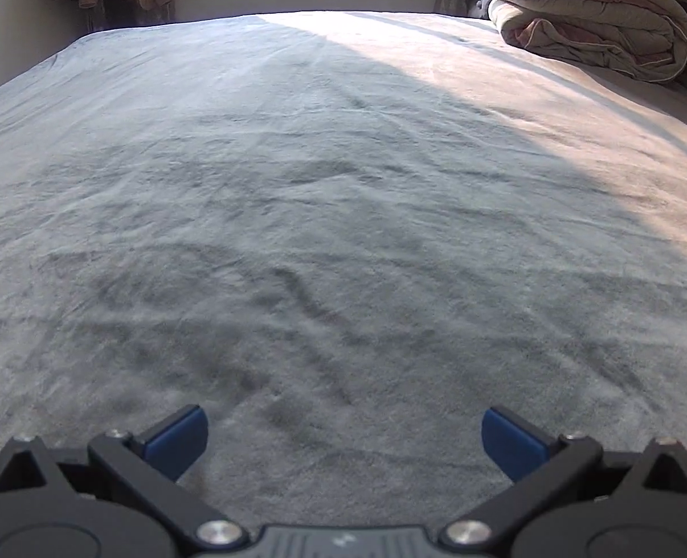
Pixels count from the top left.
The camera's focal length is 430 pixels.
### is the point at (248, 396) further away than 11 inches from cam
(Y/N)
N

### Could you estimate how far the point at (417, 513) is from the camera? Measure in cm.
12.6 centimetres

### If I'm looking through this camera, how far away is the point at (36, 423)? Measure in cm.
14.7 centimetres

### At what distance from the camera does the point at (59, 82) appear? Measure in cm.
71.7 centimetres

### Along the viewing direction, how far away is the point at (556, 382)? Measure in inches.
6.4 inches

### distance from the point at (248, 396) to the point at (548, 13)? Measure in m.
1.000 metres

